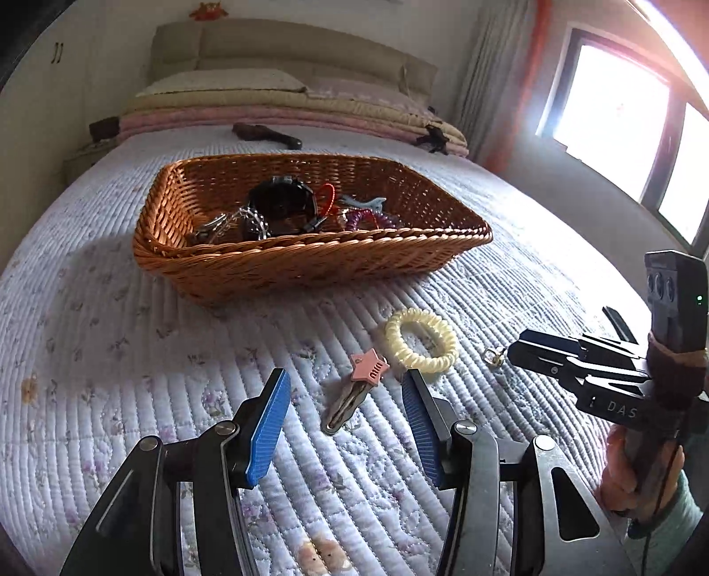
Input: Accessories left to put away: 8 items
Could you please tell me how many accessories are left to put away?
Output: There are 8 items left to put away.
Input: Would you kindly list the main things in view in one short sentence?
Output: I can see a wicker basket of accessories, a star hair clip, a coiled hair tie, a bed, a window and two grippers, one held by a hand.
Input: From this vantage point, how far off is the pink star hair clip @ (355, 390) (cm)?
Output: 14.9 cm
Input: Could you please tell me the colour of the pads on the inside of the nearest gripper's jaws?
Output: Blue
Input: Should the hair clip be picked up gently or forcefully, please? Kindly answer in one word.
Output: Gently
